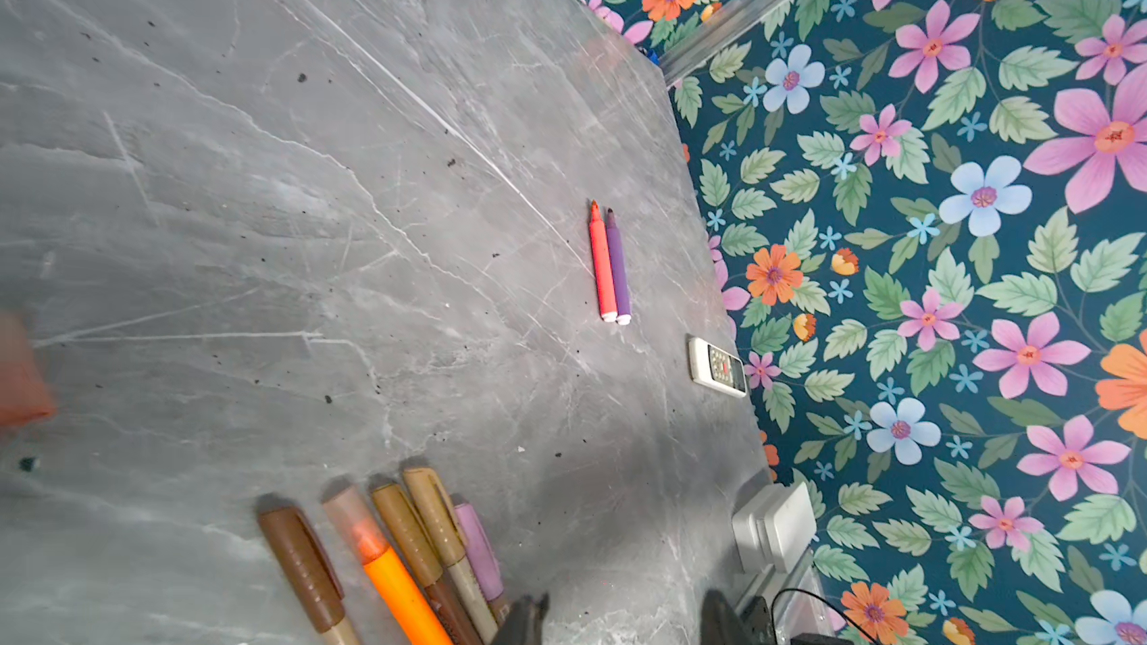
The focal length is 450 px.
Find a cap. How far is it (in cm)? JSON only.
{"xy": [294, 546], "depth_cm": 20.6}
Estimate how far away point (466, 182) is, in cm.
35.2
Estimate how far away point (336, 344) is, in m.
0.251
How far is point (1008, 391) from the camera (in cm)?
57.7
